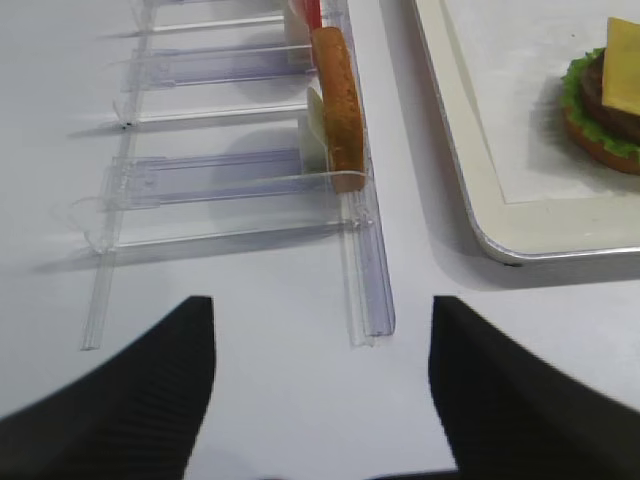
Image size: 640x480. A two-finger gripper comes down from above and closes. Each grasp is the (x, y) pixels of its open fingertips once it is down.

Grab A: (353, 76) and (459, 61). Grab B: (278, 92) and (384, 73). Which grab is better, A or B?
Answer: B

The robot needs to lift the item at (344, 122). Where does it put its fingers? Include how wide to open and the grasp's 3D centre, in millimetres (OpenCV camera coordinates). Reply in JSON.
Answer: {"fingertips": [[302, 113], [370, 100]], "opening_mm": 41, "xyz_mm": [9, -65, 287]}

